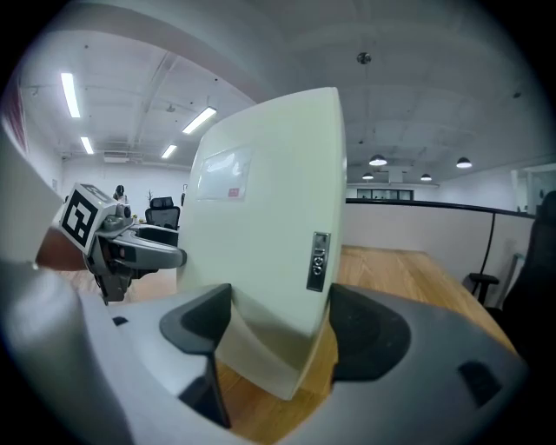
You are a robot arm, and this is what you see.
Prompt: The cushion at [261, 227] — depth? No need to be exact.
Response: It's about 0.1 meters away.

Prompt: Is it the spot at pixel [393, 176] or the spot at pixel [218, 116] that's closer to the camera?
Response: Pretty sure it's the spot at pixel [218, 116].

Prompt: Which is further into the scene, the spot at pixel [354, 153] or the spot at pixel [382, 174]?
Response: The spot at pixel [382, 174] is further away.

